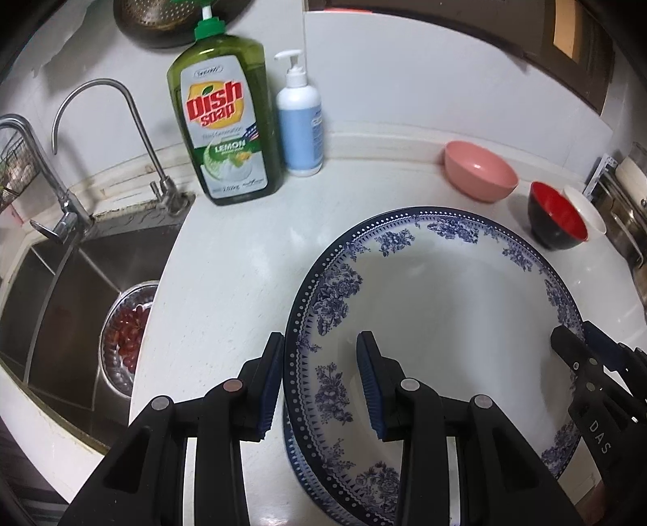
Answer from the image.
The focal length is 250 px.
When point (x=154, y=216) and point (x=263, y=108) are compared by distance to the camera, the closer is point (x=263, y=108).
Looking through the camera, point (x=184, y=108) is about 0.20 meters away.
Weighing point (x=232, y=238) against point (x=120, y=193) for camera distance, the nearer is point (x=232, y=238).
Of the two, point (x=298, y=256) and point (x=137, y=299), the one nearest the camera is point (x=298, y=256).
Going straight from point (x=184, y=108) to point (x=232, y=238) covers 0.16 meters.
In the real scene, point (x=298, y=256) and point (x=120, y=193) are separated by 0.44 meters, point to point.
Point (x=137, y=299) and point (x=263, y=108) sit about 0.42 meters from each other.
